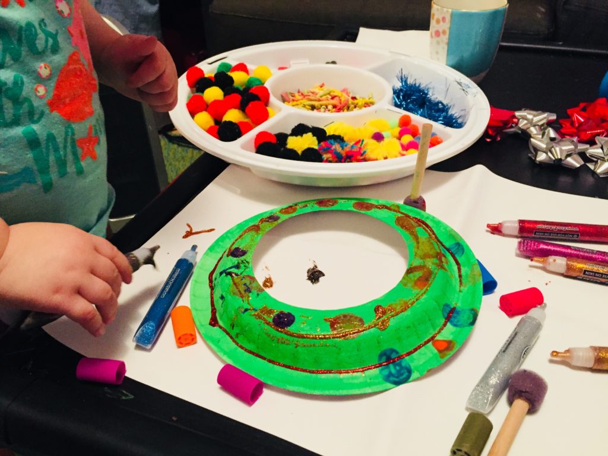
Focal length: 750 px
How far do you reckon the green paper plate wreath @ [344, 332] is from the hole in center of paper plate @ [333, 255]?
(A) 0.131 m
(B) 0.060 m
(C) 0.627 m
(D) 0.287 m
A
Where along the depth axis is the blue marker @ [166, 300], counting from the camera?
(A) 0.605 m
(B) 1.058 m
A
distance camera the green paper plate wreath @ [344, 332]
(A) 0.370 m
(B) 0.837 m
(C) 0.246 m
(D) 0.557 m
D
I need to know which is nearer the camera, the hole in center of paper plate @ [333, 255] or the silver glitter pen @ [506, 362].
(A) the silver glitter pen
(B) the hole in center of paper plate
A
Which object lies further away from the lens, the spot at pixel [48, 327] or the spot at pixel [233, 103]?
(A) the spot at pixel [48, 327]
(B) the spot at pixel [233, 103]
B
